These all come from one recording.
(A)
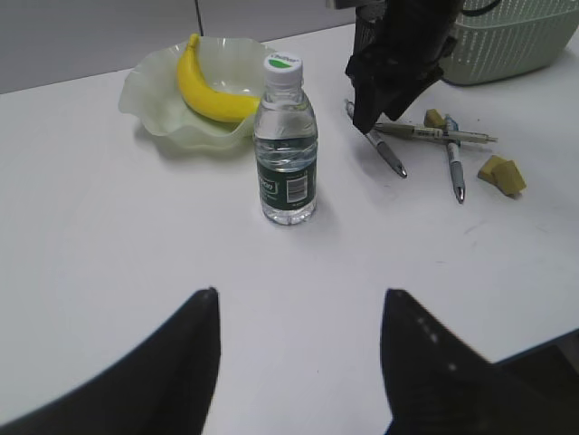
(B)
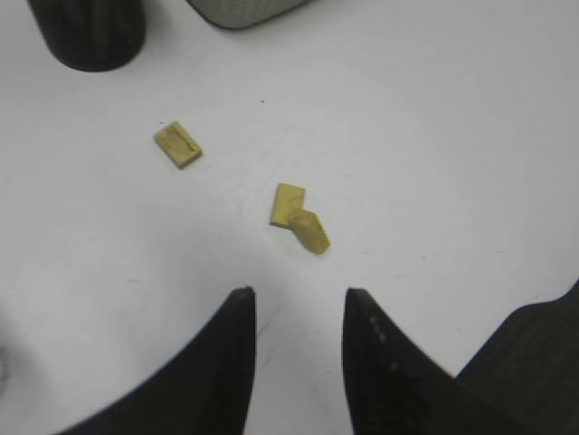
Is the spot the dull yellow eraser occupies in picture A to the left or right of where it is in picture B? Right
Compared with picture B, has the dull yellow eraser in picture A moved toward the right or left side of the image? Right
